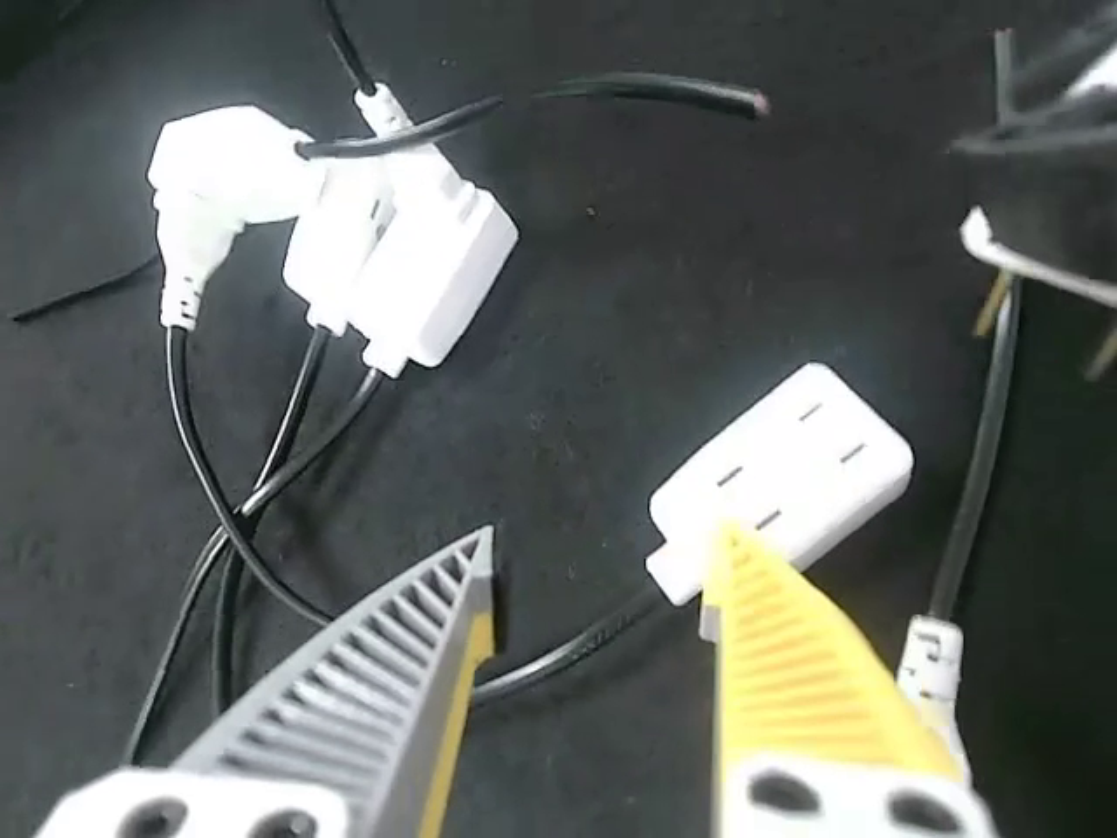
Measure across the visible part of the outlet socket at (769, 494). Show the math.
Physical size ~ 5.8 cm
Edges: (658, 584), (875, 411)
Size in pixels = sqrt((875 - 658)**2 + (584 - 411)**2) = 278 px
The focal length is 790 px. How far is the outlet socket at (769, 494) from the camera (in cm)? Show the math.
Distance = focal length * physical size / size in pixels = 790 * 5.8 / 278 = 16.5 cm
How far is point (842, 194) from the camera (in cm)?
20.3
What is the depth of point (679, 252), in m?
0.21
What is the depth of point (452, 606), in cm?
10.3
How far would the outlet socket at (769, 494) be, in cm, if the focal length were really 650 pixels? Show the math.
Distance = focal length * physical size / size in pixels = 650 * 5.8 / 278 = 13.6 cm
